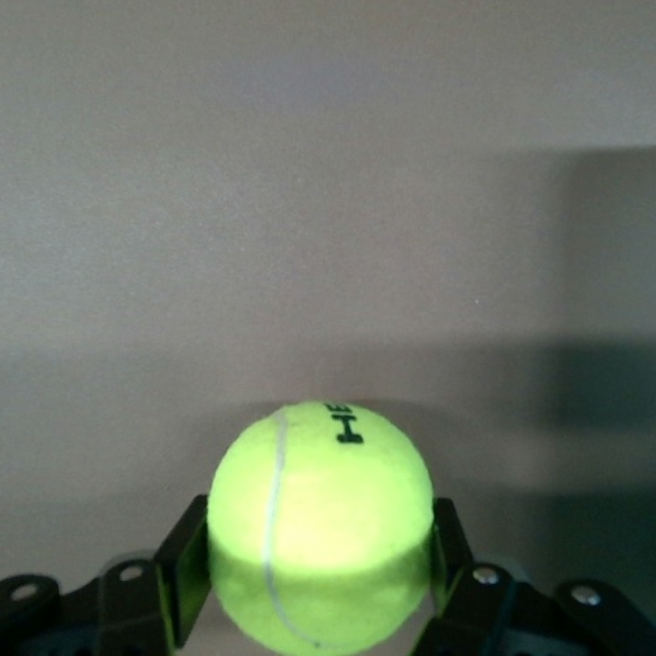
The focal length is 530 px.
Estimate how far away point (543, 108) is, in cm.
17.5
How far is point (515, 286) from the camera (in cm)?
17.8
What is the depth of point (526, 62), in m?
0.174
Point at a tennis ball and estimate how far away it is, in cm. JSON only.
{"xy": [320, 506], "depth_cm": 12.3}
